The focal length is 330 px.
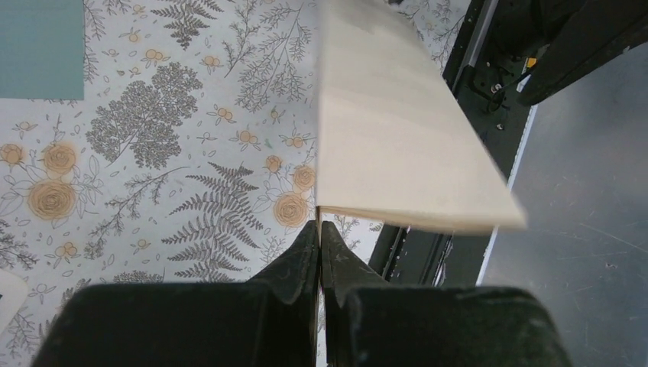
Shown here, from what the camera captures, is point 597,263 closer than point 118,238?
No

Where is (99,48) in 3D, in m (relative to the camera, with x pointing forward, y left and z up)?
(0.341, 0.237, 0.145)

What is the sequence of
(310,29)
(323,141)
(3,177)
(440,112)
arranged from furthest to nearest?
(310,29) > (3,177) > (440,112) > (323,141)

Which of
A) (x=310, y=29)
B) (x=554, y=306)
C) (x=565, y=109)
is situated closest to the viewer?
(x=310, y=29)

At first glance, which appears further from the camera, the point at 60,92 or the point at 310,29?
the point at 310,29

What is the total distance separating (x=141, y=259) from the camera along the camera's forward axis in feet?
1.105

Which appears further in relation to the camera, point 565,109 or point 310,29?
point 565,109

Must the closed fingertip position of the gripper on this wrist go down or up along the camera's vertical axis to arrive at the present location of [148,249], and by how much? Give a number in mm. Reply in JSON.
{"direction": "down", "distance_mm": 46}

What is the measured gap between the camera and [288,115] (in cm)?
38.9

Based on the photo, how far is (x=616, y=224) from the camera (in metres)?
0.513

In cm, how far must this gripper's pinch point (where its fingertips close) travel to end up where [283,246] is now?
23.7

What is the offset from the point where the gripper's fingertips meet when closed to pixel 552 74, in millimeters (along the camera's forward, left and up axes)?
(17, -118, 76)

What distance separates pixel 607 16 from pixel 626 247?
1.735 feet

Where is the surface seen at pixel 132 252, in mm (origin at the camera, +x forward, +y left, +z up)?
(335, 198, -67)

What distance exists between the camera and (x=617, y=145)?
527 millimetres

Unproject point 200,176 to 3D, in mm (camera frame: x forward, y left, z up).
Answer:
(358, 137, 12)

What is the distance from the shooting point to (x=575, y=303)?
1.571 feet

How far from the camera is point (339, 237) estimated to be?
0.118m

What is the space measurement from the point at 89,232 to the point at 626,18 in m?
0.430

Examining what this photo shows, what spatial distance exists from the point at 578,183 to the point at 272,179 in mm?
464

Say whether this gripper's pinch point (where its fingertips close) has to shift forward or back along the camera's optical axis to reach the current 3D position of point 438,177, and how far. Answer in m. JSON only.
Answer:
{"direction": "back", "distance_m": 0.037}

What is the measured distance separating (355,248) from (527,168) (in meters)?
0.287

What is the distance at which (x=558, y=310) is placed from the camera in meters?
0.470

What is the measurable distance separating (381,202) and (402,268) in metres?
0.335

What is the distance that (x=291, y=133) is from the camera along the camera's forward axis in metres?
0.389

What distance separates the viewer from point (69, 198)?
32.4 centimetres

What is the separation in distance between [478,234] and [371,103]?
37.4cm
